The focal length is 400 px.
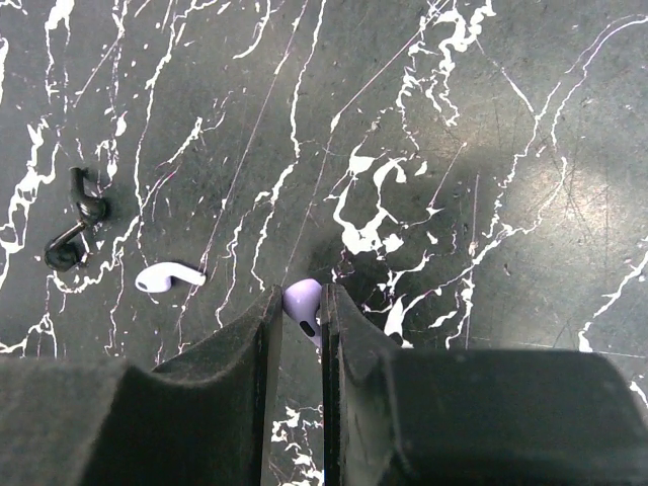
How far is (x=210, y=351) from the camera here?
0.268 feet

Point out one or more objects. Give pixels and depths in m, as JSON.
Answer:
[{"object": "black earbud", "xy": [91, 209], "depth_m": 0.201}, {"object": "lavender earbud", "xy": [304, 306], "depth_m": 0.144}]

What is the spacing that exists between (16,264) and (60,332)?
0.050 meters

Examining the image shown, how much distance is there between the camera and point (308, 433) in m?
0.186

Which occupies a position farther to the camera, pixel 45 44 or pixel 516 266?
pixel 45 44

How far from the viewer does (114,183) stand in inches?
8.03

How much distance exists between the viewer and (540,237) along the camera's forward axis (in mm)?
140

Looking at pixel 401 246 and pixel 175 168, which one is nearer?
pixel 401 246

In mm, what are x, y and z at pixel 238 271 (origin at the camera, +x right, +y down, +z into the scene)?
(-40, 12, 186)

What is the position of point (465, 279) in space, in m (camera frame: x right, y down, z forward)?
(0.053, 0.013, 0.151)

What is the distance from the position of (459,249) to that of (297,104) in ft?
0.285

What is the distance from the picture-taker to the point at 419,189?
0.499 ft

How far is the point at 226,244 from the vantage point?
0.610 feet

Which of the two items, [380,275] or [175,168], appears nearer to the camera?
[380,275]

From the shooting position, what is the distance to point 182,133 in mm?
185

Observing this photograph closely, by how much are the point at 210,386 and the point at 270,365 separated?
57 millimetres

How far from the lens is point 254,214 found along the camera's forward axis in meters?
0.178
